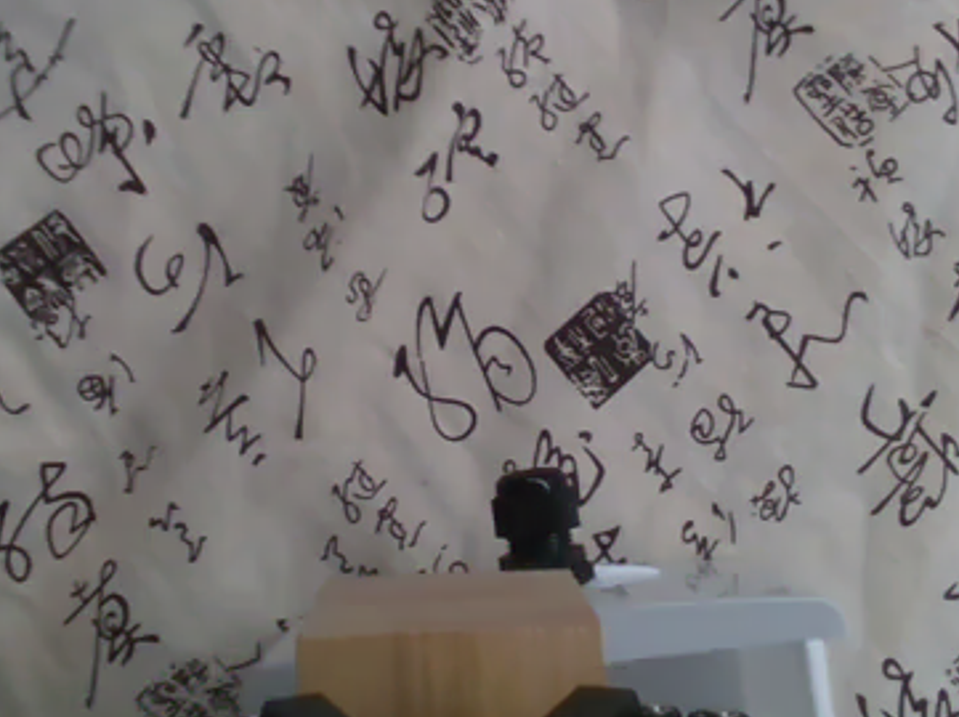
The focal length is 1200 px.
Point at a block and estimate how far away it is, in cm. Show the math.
Location: (447, 657)
Edges: (298, 669), (600, 657)
Size in the image = √((600 - 298)² + (669 - 657)²) = 302 px
Actual size ≈ 3.8 cm
Depth = focal length × actual size / size in the image = 1200 × 3.8 / 302 = 15.1 cm
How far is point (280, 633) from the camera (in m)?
0.407
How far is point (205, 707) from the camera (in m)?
0.405
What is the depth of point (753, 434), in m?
0.410
